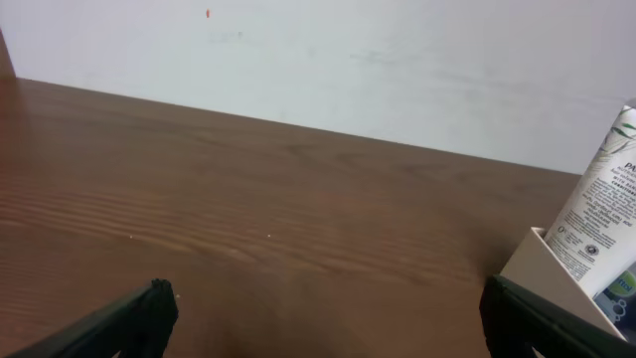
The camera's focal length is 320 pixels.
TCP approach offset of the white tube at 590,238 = 5 inches
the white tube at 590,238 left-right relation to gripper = right
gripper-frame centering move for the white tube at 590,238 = 8 inches right; 3 inches down
